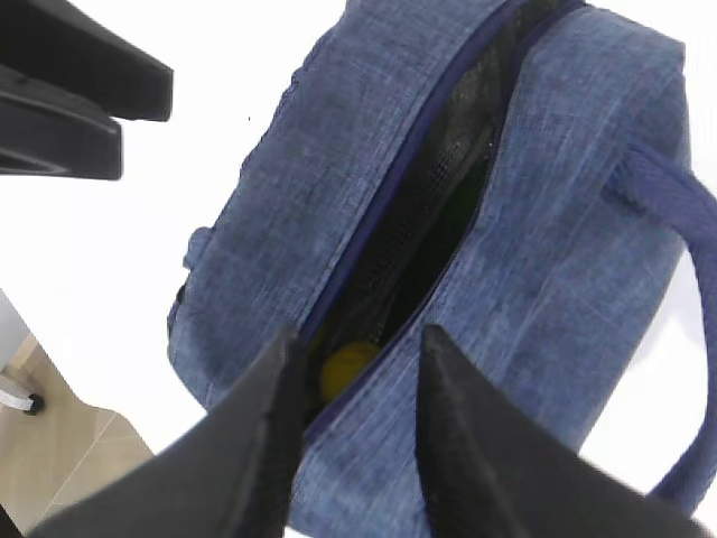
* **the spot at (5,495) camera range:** 56.3 inches
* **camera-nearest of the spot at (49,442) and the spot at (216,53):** The spot at (216,53)
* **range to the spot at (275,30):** 18.5 inches
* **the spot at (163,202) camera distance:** 19.1 inches
